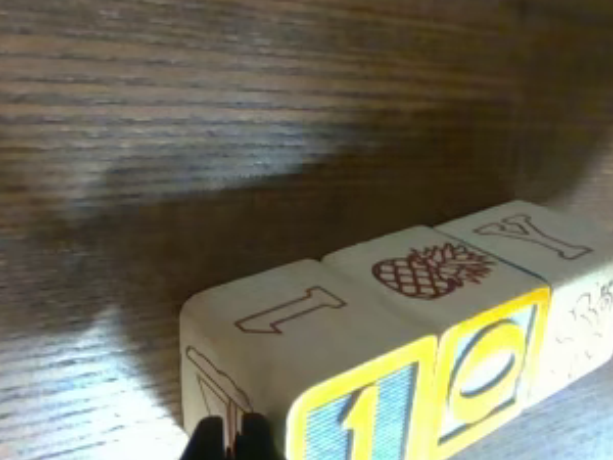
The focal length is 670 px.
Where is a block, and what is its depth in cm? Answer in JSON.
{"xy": [579, 256], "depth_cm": 12.8}
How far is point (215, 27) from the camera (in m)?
0.098
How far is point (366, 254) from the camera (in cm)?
12.6
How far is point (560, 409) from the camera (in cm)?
20.9
